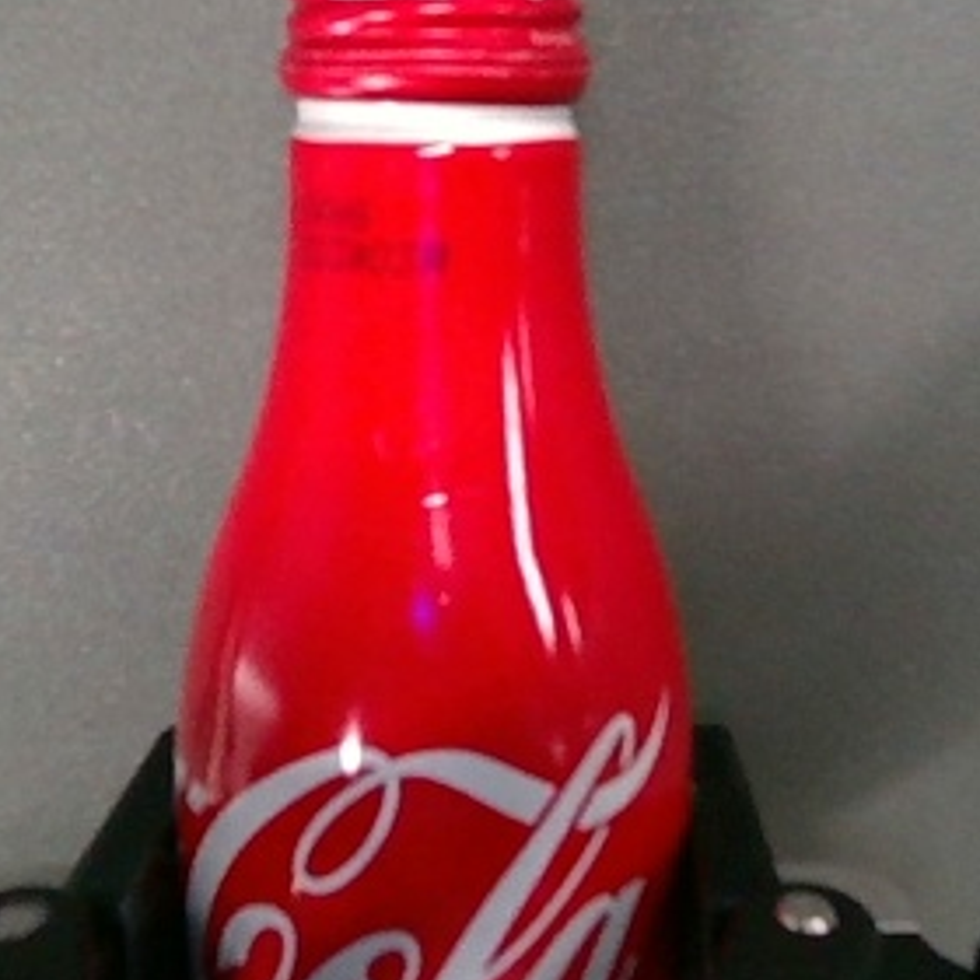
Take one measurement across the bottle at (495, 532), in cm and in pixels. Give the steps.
Actual size ≈ 3.6 cm
Edges: (222, 532), (652, 532)
Apparent size = 652 - 222 = 430 px
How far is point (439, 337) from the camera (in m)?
0.106
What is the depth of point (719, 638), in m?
0.156
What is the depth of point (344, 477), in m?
0.106
